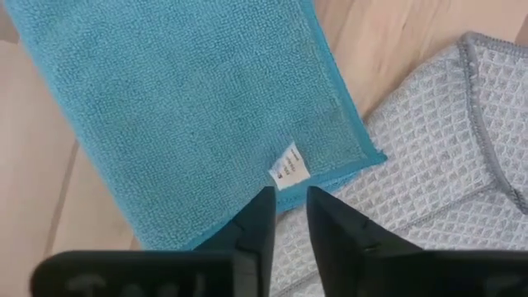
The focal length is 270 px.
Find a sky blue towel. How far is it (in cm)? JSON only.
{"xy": [195, 83], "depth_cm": 14.5}
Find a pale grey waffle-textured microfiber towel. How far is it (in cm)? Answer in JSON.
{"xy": [444, 195], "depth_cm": 16.5}
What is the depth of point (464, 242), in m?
0.171
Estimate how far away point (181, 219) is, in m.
0.157
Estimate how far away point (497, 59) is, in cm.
15.5
